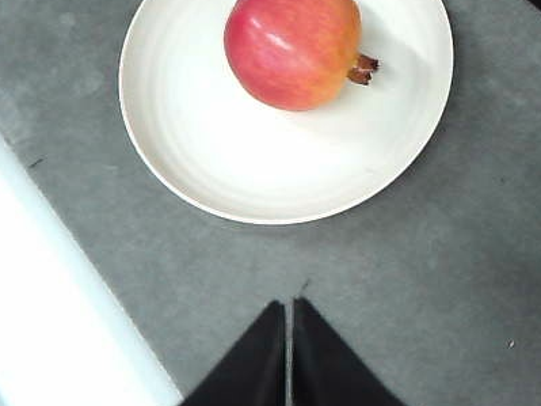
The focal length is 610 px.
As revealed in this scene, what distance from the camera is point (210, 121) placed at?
0.383 meters

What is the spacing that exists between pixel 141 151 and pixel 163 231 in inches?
2.01

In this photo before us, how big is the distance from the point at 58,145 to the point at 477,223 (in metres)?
0.265

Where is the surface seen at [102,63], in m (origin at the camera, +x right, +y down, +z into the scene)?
(-0.113, -0.094, 0.413)

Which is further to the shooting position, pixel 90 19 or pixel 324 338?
pixel 90 19

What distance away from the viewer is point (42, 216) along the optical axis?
0.385 meters

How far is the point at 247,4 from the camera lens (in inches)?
12.35

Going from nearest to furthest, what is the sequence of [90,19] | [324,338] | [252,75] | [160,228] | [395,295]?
[324,338] < [252,75] < [395,295] < [160,228] < [90,19]

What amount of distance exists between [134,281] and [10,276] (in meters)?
0.076

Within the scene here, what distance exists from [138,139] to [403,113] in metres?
0.157

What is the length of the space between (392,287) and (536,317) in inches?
3.01

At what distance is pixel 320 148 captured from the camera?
369 mm

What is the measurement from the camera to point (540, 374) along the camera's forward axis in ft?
1.055

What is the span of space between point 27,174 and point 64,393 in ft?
0.450

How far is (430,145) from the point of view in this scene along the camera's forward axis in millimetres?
363

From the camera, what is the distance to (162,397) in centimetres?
34.6

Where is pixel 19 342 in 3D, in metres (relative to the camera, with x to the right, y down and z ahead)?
(-0.145, 0.081, 0.366)

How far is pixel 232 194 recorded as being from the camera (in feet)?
1.191

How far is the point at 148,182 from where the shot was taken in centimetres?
38.5

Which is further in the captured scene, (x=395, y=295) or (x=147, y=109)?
(x=147, y=109)

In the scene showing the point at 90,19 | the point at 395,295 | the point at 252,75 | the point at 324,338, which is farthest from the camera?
the point at 90,19

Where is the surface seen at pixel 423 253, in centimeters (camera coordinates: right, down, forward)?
(8.7, 2.8, 34.7)

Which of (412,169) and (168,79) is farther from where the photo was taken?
(168,79)
